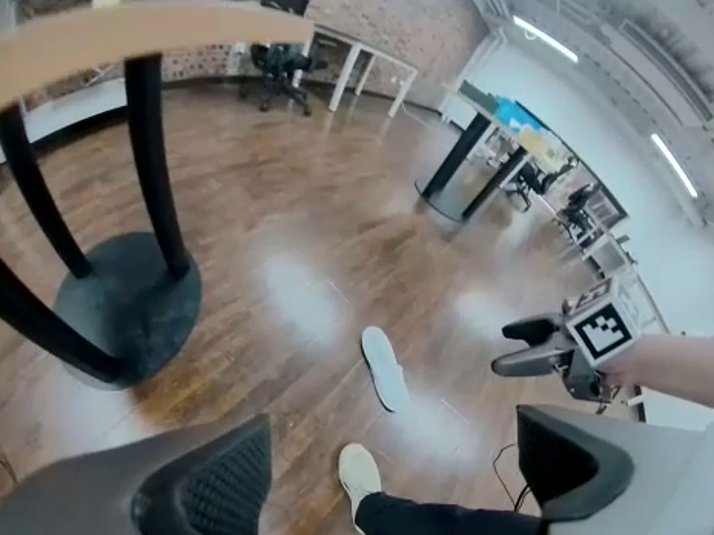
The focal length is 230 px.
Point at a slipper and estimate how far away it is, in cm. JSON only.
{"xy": [383, 369], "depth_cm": 82.5}
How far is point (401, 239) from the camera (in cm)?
131.4
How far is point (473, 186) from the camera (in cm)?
260.3
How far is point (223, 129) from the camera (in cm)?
110.7
